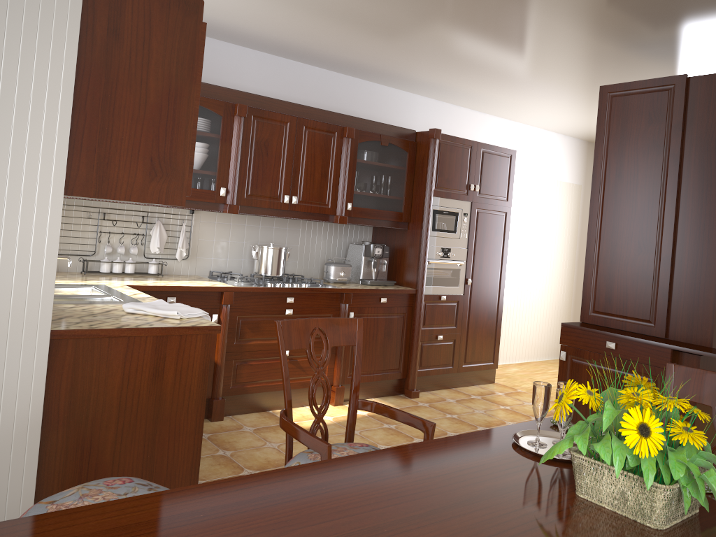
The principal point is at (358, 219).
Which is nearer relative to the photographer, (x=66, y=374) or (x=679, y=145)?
(x=66, y=374)

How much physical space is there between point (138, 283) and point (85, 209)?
69 centimetres

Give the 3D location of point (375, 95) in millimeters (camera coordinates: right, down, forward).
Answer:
(142, -1025, 5127)

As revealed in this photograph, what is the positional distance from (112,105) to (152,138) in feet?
0.57

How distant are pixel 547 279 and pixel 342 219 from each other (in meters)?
3.21

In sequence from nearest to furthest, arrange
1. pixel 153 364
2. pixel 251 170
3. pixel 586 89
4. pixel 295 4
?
pixel 153 364
pixel 295 4
pixel 251 170
pixel 586 89

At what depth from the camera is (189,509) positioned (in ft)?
3.29

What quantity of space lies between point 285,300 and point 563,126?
3.68 metres

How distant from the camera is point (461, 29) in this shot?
3.60 meters

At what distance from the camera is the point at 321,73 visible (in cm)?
480

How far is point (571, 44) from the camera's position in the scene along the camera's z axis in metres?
3.70

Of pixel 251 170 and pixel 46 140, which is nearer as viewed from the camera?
pixel 46 140

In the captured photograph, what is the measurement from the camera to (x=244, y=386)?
3.87m

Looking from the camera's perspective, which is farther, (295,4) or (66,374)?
(295,4)

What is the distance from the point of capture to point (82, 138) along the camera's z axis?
6.82 ft

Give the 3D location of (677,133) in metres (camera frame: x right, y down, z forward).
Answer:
(1.69, -0.45, 3.27)

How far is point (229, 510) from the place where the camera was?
39.9 inches

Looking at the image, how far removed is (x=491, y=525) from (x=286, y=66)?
400cm

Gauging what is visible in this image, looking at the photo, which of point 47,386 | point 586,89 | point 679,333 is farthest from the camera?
point 586,89

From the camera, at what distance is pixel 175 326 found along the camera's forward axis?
2.28m

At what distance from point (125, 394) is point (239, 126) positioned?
81.5 inches

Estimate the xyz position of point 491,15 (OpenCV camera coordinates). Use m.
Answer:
(0.72, -1.10, 3.33)

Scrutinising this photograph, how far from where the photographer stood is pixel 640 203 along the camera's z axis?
11.2 feet
